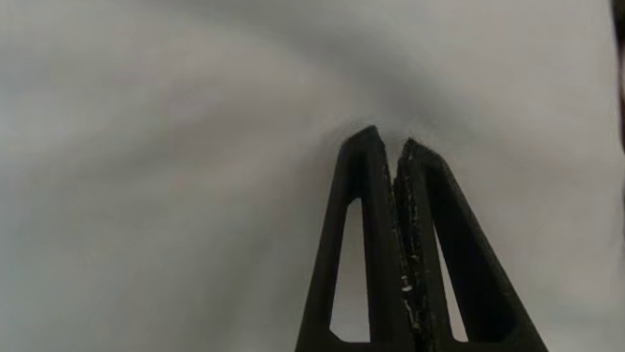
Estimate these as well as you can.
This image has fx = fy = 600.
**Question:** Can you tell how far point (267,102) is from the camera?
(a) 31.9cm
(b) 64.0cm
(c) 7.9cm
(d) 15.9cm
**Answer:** (d) 15.9cm

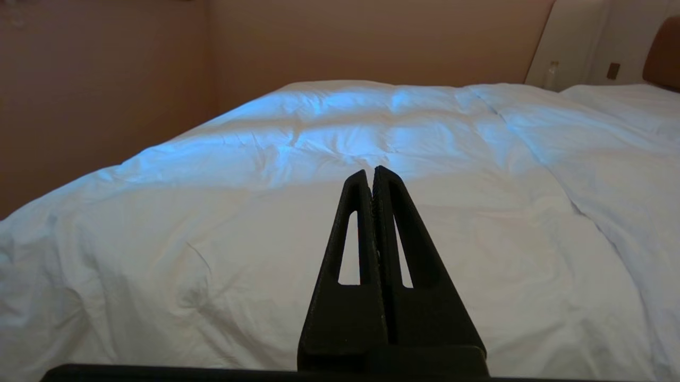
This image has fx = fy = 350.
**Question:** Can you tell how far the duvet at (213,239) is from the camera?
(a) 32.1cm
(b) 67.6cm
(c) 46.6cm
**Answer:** (b) 67.6cm

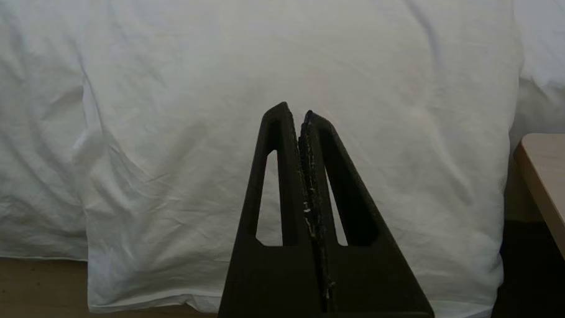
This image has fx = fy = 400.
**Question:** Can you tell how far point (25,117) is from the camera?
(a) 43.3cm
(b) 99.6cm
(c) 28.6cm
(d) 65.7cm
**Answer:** (a) 43.3cm

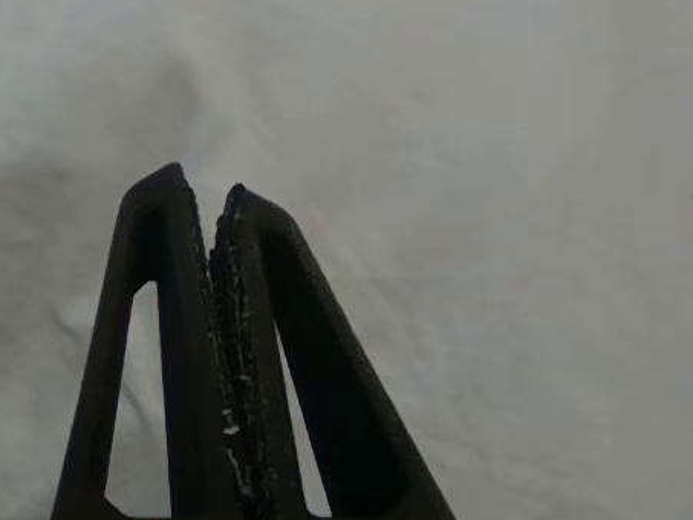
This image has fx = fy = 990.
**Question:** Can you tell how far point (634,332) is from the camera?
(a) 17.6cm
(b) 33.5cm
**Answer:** (b) 33.5cm

